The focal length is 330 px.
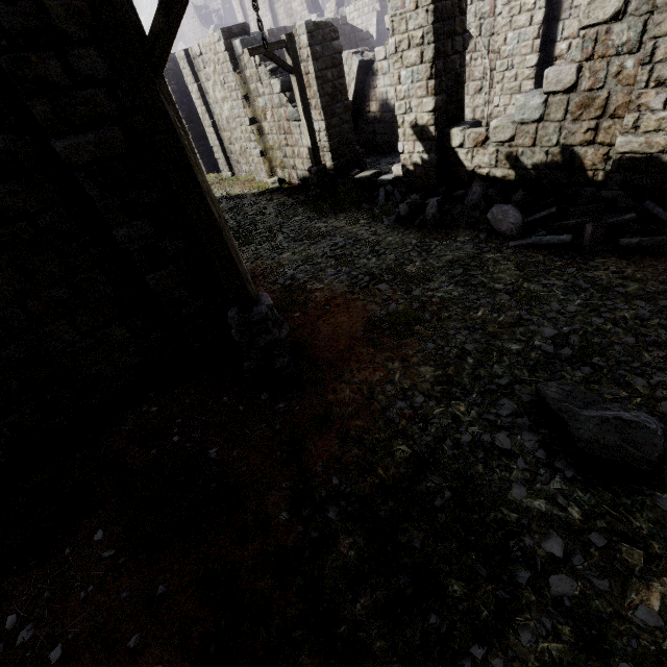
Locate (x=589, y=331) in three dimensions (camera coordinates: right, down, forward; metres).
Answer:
(3.70, -0.02, 4.83)

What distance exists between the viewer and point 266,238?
1025cm

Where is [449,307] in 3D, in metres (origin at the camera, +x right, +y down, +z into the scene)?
(2.06, -0.45, 5.92)

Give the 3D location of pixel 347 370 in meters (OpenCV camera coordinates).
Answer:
(0.22, 0.57, 5.16)

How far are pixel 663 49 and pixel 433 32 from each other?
173 inches

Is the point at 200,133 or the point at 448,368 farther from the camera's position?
the point at 200,133

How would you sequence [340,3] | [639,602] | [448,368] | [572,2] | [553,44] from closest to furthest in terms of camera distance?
[639,602] → [448,368] → [572,2] → [553,44] → [340,3]

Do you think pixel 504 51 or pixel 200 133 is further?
pixel 200 133

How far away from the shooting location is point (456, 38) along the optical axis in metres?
7.98

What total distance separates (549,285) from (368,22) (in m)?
35.2

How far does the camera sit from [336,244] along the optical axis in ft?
29.7

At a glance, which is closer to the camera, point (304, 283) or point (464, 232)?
point (304, 283)

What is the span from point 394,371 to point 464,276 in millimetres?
2926

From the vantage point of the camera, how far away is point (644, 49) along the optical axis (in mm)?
5375

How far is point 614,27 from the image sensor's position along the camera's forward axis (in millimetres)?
5680

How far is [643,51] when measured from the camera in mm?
5586

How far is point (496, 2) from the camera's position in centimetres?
1054

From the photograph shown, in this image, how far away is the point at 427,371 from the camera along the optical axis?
4.82m

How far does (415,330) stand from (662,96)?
5585 mm

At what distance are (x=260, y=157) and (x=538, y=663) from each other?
18.2m

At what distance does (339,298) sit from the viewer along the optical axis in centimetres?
688

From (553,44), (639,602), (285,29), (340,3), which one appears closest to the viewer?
(639,602)

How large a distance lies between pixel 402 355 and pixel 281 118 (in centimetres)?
1303
